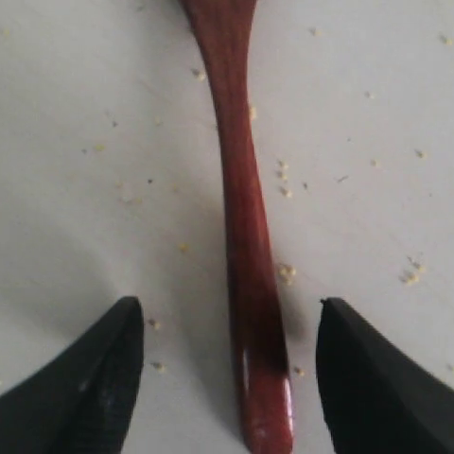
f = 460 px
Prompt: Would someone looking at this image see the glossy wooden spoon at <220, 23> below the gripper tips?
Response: No.

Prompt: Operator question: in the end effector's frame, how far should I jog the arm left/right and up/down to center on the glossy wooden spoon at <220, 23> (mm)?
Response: Left: 3 mm, up: 74 mm.

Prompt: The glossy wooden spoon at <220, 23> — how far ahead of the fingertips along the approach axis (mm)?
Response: 28 mm.

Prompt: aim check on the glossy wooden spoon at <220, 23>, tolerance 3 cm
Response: No.

